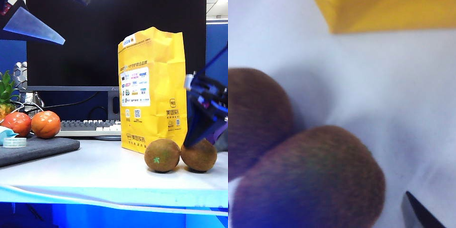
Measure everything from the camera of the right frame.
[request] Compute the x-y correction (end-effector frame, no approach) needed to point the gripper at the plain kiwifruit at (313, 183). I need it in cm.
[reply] 0.0 centimetres to the left; 0.9 centimetres up
